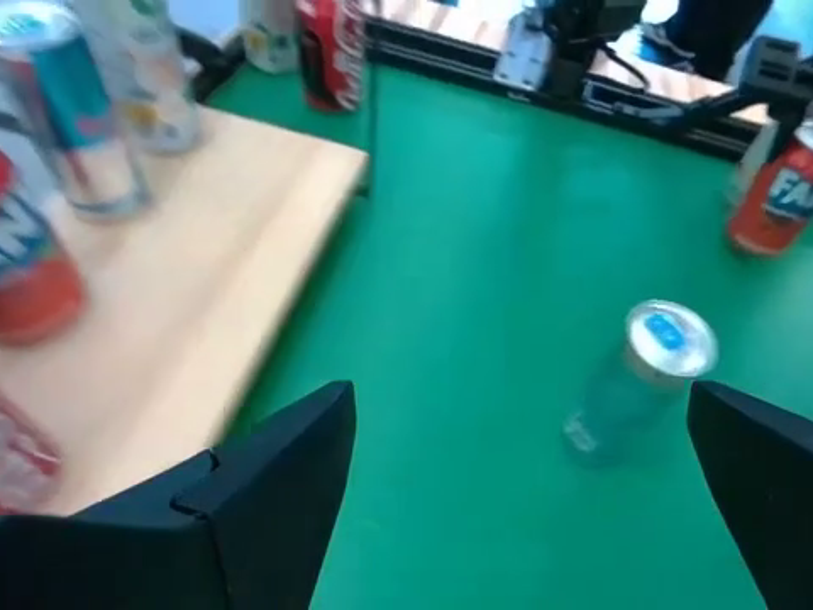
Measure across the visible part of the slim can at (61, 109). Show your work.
Physical size: about 4.8 cm
Opposite edges: (28, 125), (103, 90)
Size in pixels = sqrt((103 - 28)^2 + (125 - 90)^2) = 83 px
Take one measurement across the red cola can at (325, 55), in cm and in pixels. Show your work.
Physical size: about 6.3 cm
Opposite edges: (300, 55), (363, 55)
Size in pixels = 363 - 300 = 63 px
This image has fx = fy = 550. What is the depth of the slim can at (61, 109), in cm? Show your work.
Depth = focal length * physical size / size in pixels = 550 * 4.8 / 83 = 31.8 cm
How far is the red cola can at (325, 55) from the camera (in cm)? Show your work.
Depth = focal length * physical size / size in pixels = 550 * 6.3 / 63 = 55.0 cm
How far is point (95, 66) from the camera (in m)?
0.338
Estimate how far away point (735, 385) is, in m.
0.481
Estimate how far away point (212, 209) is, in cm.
43.4
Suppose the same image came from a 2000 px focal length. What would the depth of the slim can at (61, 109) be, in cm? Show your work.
Depth = focal length * physical size / size in pixels = 2000 * 4.8 / 83 = 115.7 cm
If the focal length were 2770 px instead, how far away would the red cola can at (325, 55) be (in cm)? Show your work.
Depth = focal length * physical size / size in pixels = 2770 * 6.3 / 63 = 277.0 cm
